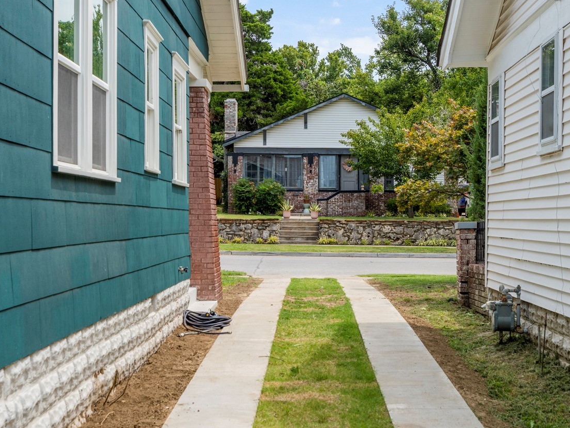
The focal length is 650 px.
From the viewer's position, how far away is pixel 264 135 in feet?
106

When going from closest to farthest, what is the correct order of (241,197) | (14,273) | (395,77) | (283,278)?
(14,273), (283,278), (241,197), (395,77)

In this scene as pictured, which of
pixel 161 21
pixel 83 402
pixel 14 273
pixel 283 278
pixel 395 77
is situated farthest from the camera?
pixel 395 77

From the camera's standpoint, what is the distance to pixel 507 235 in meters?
8.60

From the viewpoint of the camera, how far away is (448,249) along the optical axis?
2384 centimetres

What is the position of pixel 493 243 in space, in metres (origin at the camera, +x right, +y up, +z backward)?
(3.03, -0.42, -9.35)

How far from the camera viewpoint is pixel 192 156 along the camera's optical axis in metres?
10.3

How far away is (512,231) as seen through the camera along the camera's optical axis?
27.6ft

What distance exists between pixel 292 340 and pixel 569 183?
12.5ft

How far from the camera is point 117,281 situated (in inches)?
227

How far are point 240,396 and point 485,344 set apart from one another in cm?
367

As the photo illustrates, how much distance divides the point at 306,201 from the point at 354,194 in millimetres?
2536

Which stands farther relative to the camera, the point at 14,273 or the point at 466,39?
the point at 466,39

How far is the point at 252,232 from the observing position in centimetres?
2647

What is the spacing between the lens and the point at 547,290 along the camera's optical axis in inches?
277

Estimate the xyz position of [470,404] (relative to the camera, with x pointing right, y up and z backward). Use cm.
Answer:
(163, -167, -570)

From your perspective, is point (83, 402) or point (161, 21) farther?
point (161, 21)

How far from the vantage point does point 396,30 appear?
4730cm

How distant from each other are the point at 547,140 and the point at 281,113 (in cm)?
4029

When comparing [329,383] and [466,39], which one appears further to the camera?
[466,39]

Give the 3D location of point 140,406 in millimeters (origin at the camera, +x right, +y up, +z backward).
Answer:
(-1211, -1619, -5594)

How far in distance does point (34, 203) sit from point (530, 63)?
6156mm

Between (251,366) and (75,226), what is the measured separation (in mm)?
2907
